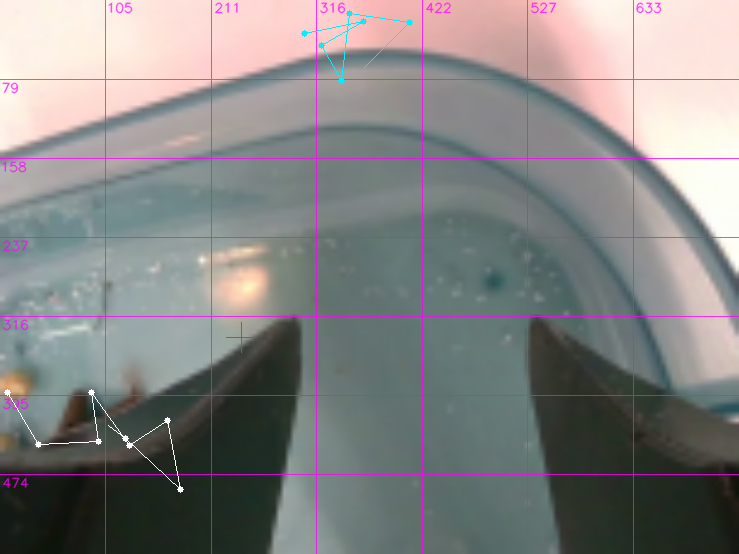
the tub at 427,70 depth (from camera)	18.4cm.
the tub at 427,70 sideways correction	Right 0.4cm.
